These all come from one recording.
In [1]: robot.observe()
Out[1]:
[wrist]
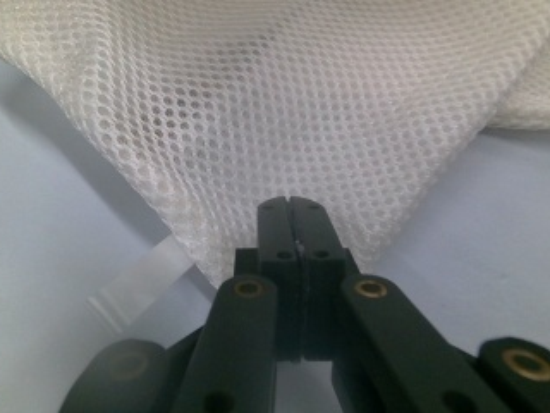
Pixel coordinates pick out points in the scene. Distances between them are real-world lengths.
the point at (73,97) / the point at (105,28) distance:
0.035 metres
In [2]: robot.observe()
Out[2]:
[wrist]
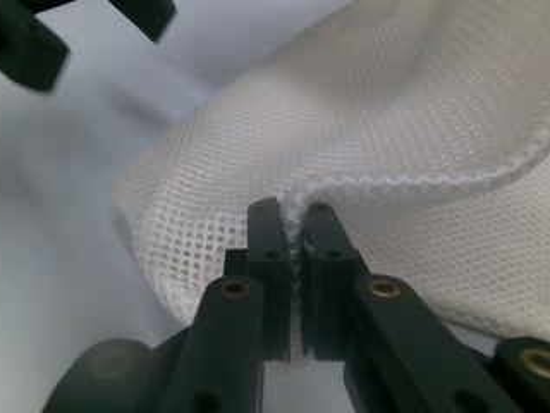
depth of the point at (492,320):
0.156 metres
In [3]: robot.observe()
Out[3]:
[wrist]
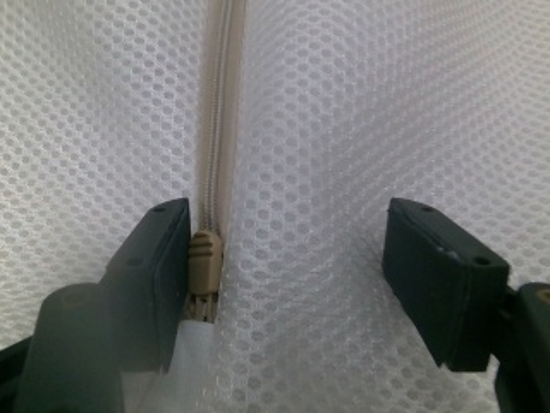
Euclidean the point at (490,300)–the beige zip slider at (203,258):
0.062 metres
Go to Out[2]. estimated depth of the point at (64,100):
0.287 metres
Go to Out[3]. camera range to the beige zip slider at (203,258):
0.094 metres
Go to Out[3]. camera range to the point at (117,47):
0.124 metres
